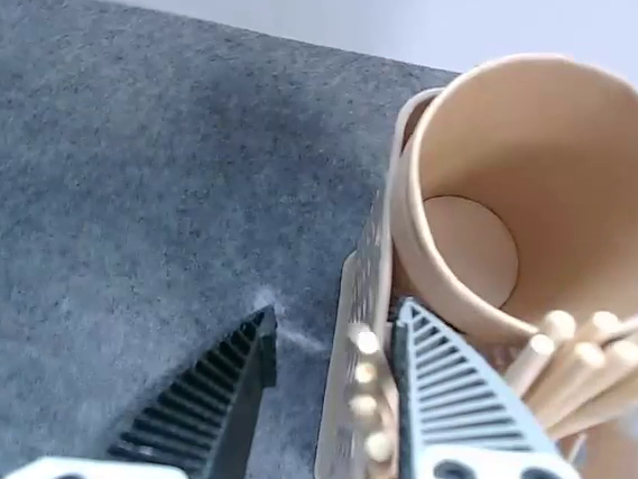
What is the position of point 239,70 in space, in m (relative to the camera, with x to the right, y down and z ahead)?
(-0.054, -0.114, 0.340)

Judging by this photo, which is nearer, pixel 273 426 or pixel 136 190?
pixel 273 426

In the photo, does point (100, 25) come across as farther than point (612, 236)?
Yes

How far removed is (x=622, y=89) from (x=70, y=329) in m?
0.276

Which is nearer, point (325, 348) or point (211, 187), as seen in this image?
point (325, 348)

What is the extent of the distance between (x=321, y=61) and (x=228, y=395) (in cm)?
29.3

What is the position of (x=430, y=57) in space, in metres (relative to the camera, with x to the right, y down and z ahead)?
(0.075, -0.123, 0.347)

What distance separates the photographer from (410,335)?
0.111 metres

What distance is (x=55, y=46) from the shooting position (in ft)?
1.106

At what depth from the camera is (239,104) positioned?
33.1 centimetres

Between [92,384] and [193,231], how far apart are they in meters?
0.100

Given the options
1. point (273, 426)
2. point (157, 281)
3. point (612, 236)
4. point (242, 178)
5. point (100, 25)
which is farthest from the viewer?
point (100, 25)

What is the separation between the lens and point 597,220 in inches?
6.40

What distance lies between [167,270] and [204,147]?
8.3cm

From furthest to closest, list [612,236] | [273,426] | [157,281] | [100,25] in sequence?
[100,25], [157,281], [273,426], [612,236]

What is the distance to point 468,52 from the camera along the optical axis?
0.337 m

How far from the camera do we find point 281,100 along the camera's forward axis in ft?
1.098

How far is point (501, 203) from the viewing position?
200mm

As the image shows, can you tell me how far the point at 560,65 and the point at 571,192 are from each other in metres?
0.050

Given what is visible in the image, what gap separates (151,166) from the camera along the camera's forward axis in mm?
314

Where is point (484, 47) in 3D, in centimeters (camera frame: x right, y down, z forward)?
(10.7, -12.4, 33.2)

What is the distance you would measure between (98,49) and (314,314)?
22.9cm

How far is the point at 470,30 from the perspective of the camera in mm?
321
